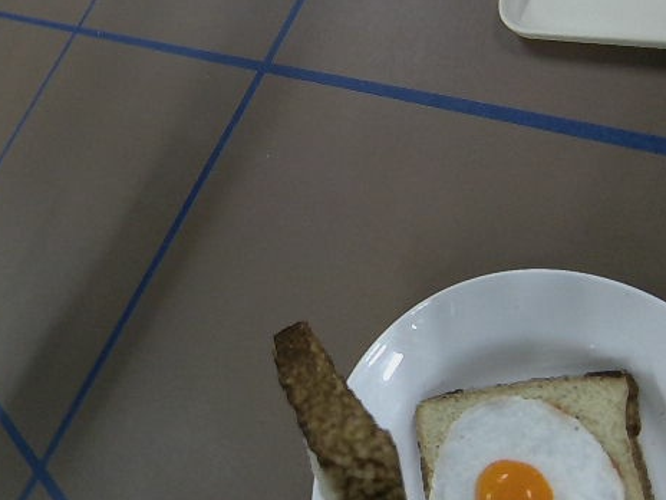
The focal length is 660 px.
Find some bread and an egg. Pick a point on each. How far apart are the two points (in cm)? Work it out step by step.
Bread: at (353, 451), depth ≈ 13.8 cm
Egg: at (523, 477), depth ≈ 29.5 cm
Offset across the image ≈ 11.3 cm
Depth offset = 29.5 - 13.8 = 15.7 cm
Distance = √(offset across the image² + depth offset²) = √(11.3² + 15.7²) = 19.3 cm
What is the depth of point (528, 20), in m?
0.439
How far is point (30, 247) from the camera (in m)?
0.731
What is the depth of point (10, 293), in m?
0.717
